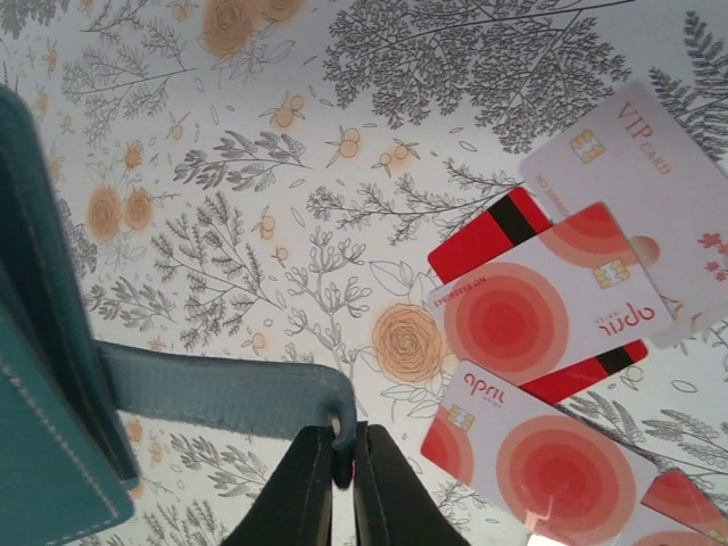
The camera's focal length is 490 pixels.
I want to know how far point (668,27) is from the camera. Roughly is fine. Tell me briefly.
Looks like 187 millimeters.
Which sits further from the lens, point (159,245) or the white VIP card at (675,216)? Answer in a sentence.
Point (159,245) is further.
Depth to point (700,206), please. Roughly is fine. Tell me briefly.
183 millimeters, roughly.
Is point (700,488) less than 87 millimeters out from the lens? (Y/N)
N
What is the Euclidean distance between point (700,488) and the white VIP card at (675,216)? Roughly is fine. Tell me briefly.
About 102 millimeters apart.
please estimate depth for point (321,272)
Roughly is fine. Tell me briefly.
266 millimeters, roughly.
